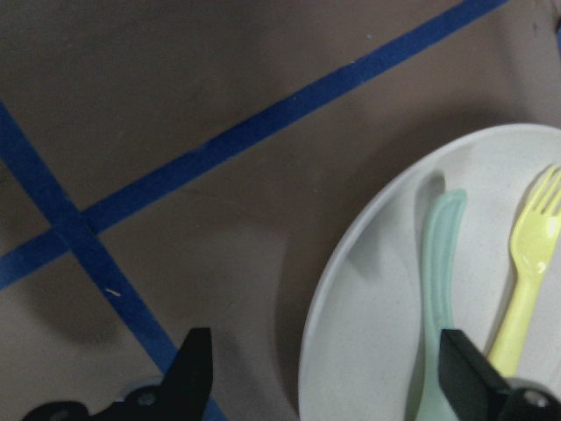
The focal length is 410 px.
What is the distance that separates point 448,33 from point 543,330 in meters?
0.18

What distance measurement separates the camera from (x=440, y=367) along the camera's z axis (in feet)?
0.46

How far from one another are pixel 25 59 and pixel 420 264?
179 mm

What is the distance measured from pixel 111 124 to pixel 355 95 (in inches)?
3.79

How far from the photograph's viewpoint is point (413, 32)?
0.581ft

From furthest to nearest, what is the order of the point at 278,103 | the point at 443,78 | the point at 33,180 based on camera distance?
the point at 443,78, the point at 278,103, the point at 33,180

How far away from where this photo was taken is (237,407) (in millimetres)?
185

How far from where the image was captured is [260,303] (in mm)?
178

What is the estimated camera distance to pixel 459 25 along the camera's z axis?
0.604ft

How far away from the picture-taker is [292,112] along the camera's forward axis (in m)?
0.17

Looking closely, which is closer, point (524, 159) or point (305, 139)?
point (305, 139)

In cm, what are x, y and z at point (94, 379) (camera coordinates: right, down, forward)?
(-7.5, 6.6, 16.0)

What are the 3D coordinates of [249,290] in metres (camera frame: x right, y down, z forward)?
(-0.016, 0.034, 0.174)

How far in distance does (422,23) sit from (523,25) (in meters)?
0.06

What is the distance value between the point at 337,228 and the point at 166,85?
0.305 feet

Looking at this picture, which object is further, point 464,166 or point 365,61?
point 464,166

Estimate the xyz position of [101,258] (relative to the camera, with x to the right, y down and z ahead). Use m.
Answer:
(-0.070, 0.018, 0.154)

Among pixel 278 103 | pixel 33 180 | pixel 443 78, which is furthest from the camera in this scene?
pixel 443 78

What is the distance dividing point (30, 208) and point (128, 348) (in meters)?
0.07

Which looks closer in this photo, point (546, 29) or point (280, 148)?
point (280, 148)

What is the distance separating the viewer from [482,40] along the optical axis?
18.8cm

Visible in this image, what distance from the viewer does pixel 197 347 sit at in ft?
0.42

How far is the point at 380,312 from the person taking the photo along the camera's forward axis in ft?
0.64
